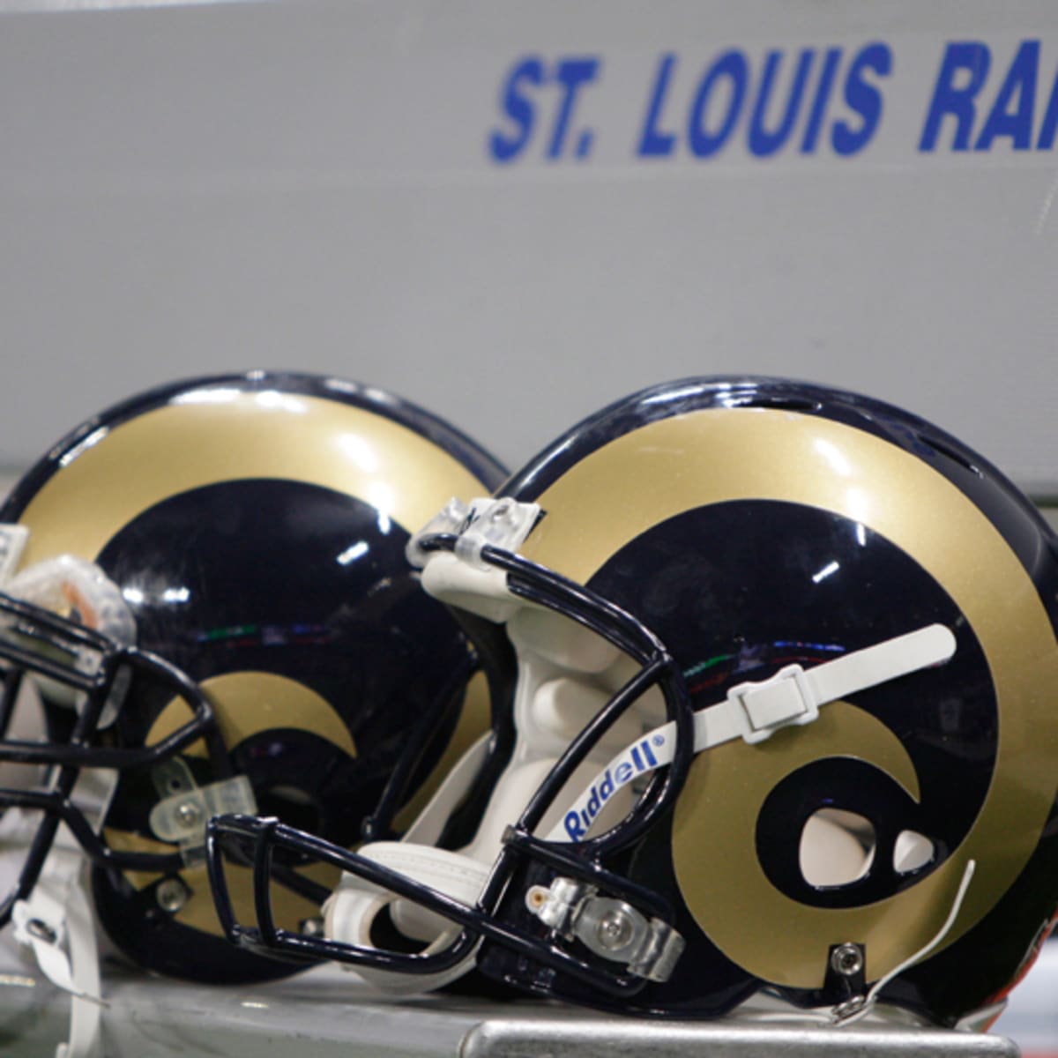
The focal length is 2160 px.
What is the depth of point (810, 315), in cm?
124.7
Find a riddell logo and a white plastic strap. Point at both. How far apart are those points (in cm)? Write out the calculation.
Riddell logo: pixel (608, 786), depth: about 90.0 cm
White plastic strap: pixel (760, 713), depth: about 87.9 cm
Difference across the image: about 6.9 cm
Depth difference = 90.0 - 87.9 = 2.1 cm
Straight-line distance = sqrt(difference across the image^2 + depth difference^2) = sqrt(6.9^2 + 2.1^2) = 7.2 cm
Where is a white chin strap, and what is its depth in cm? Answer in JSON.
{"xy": [578, 819], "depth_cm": 90.2}
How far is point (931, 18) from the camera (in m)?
1.189
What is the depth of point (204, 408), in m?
1.096
